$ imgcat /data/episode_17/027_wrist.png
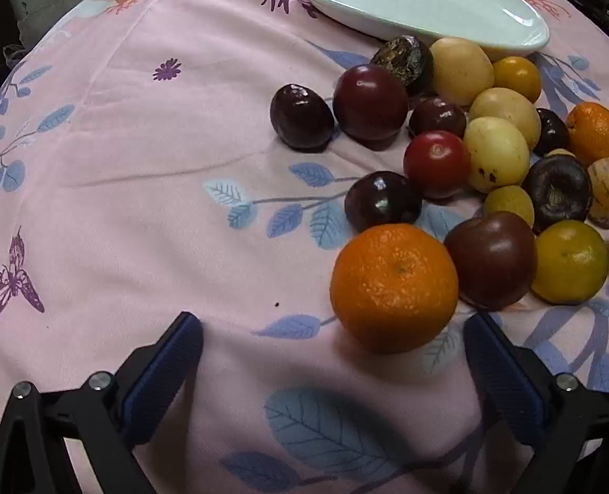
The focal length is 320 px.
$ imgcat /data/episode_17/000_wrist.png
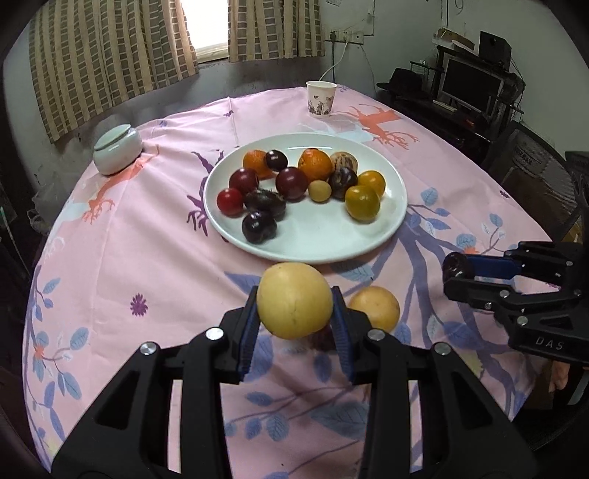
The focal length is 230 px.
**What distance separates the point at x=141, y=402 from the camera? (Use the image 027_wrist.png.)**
Approx. 7.0 centimeters.

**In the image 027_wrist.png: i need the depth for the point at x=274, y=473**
Approx. 8.9 centimeters.

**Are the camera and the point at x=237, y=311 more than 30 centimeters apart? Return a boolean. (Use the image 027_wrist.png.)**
False

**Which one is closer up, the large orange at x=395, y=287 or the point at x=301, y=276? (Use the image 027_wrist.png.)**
The large orange at x=395, y=287.

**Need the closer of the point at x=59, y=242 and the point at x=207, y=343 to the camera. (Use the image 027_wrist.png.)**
The point at x=207, y=343.

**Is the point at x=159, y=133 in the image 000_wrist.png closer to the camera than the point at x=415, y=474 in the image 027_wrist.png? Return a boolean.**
False

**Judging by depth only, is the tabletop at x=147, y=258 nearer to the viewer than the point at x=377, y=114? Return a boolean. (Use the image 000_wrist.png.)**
True

